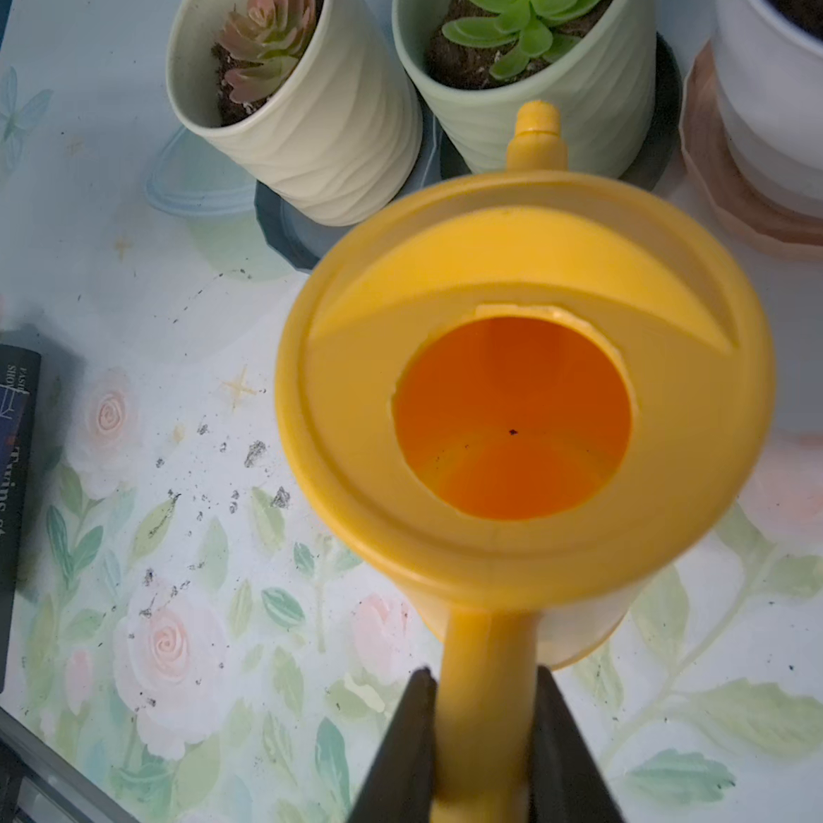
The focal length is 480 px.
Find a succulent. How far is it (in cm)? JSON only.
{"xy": [529, 6], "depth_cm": 19.0}
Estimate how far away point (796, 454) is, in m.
0.21
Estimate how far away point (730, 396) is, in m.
0.08
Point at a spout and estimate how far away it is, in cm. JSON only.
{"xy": [539, 150], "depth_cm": 11.4}
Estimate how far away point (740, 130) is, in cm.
17.5
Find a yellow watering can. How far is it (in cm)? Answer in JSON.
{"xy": [501, 315], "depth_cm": 9.5}
